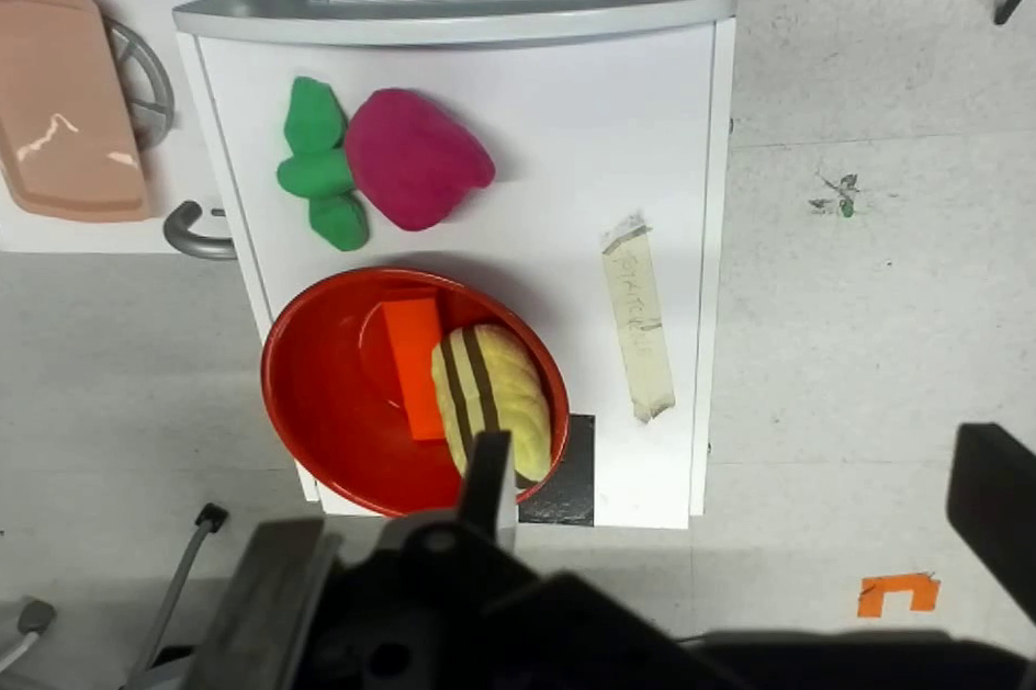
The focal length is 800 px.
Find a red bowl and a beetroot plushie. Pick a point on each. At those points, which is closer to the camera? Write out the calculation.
Red bowl: at (331, 393), depth ≈ 45.3 cm
Beetroot plushie: at (419, 162), depth ≈ 34.6 cm
Depths: 34.6 < 45.3
Closer to the camera: beetroot plushie
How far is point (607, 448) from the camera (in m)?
0.469
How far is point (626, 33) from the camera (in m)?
0.347
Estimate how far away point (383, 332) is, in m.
0.440
